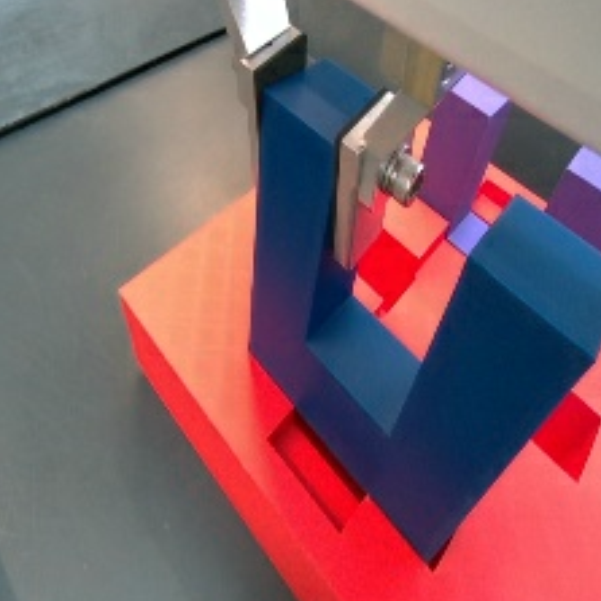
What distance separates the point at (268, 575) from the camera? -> 0.202 m
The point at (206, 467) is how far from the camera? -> 0.224 m
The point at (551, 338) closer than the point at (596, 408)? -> yes
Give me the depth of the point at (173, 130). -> 0.363 m
